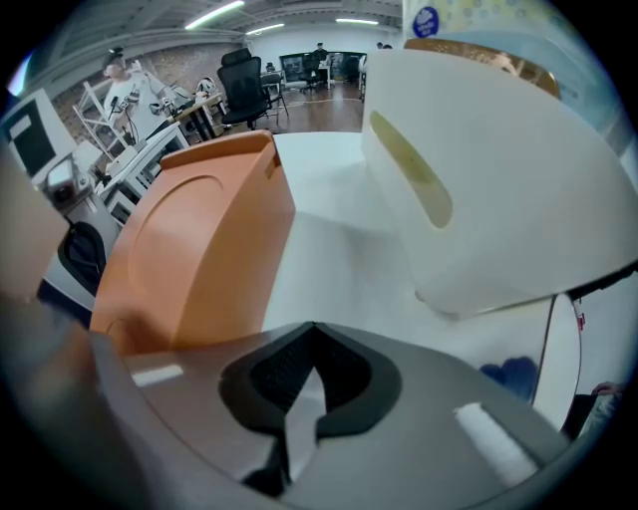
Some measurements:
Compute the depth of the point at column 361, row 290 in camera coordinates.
11.0 cm
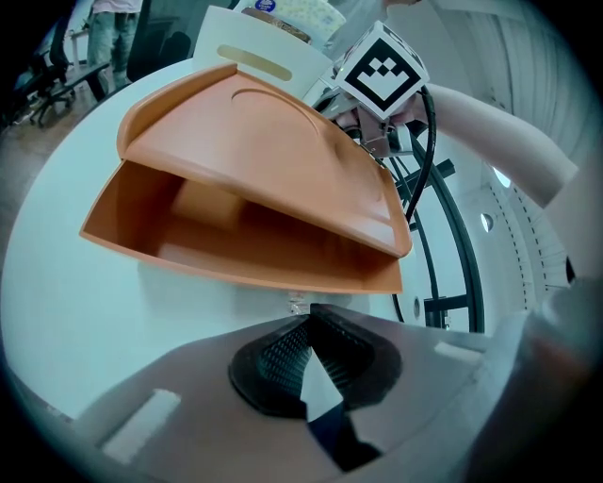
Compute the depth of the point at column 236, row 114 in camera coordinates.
7.8 cm
